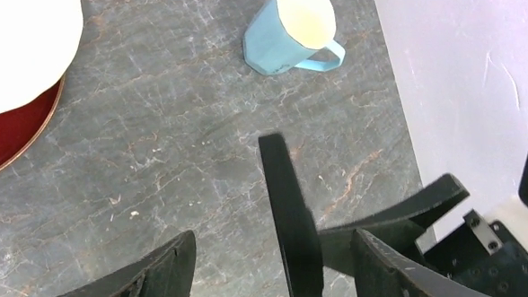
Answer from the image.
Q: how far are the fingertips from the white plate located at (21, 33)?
About 31.2 cm.
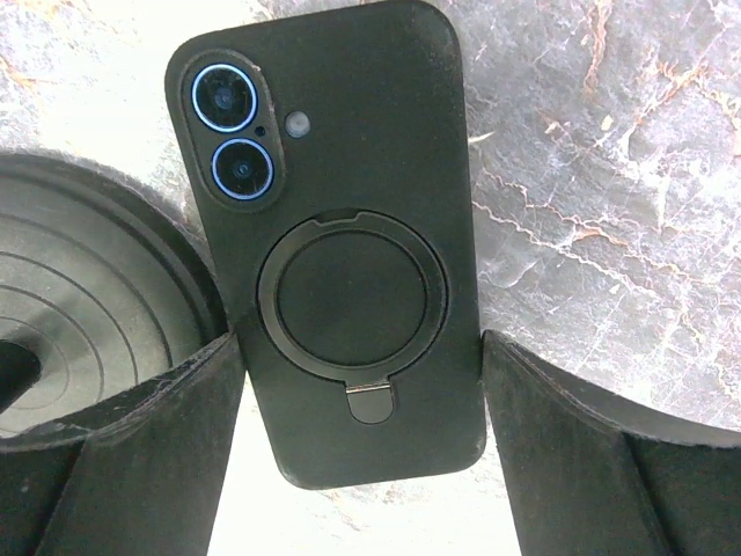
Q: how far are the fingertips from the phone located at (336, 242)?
About 3.8 cm.
